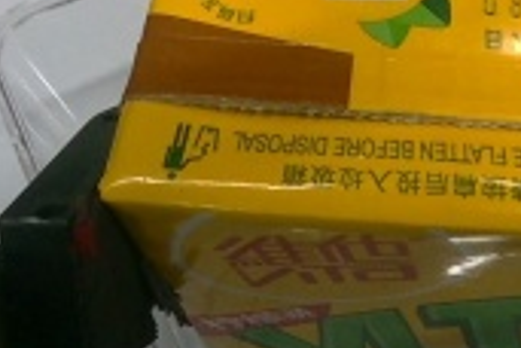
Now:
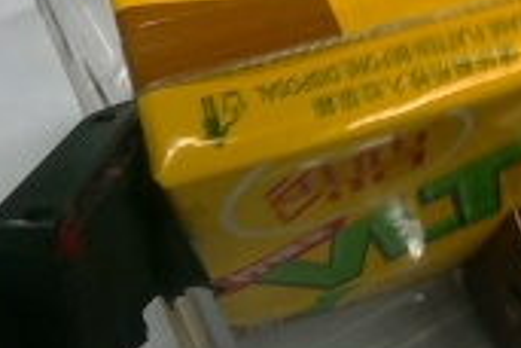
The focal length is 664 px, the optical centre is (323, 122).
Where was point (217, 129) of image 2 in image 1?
moved
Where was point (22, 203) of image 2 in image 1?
on the gripper
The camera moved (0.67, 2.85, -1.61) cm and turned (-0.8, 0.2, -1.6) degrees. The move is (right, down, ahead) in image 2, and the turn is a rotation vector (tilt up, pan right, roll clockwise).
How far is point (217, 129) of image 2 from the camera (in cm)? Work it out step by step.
In image 1: it moved, so can't triangulate
Depth ≈ 7.6 cm
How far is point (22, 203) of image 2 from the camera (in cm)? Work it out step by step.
In image 1: it moves with the camera, so can't triangulate
Depth ≈ 6.8 cm
